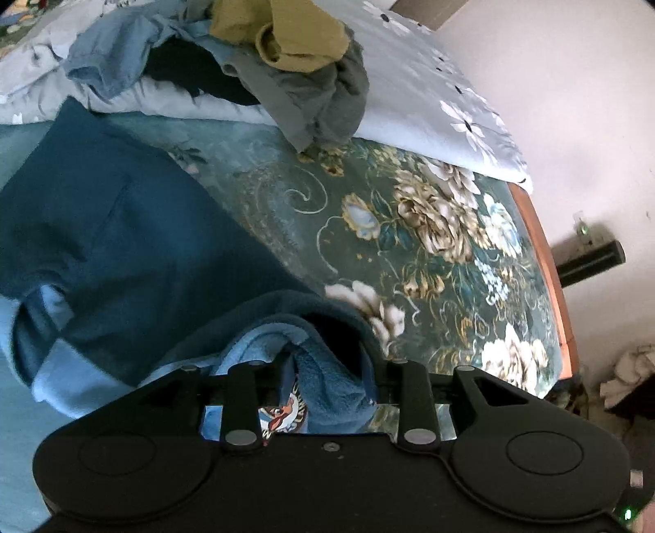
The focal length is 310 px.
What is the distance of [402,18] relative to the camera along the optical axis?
1061mm

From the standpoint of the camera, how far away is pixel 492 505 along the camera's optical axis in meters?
0.04

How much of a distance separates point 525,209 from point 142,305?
109.7cm

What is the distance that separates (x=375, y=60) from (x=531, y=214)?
74.6 centimetres

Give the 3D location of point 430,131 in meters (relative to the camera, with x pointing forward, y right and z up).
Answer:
(0.627, 0.225, 0.329)

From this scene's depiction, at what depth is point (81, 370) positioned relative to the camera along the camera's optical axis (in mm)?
208

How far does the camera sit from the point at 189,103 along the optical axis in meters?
0.37

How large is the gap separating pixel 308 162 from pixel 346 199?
9.0 cm

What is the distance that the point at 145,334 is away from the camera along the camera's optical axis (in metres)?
0.28

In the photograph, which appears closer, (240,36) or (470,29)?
(240,36)

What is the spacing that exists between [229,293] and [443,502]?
0.32 meters

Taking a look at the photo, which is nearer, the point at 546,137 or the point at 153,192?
the point at 153,192

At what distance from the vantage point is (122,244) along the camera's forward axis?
0.29 metres

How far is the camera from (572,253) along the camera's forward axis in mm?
1505

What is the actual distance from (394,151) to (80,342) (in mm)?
637

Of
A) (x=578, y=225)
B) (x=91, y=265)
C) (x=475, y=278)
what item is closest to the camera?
(x=91, y=265)

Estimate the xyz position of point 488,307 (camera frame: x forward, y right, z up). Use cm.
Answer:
(59.2, 33.1, -7.0)

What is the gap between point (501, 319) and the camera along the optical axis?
0.60 meters

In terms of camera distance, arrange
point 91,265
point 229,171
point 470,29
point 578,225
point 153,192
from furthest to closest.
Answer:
point 470,29 > point 578,225 > point 229,171 > point 153,192 > point 91,265

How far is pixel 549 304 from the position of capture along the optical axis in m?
0.77

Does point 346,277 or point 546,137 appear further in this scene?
point 546,137

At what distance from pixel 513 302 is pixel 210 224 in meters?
0.68

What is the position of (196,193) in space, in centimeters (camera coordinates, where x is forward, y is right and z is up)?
(34.1, -16.9, 10.0)
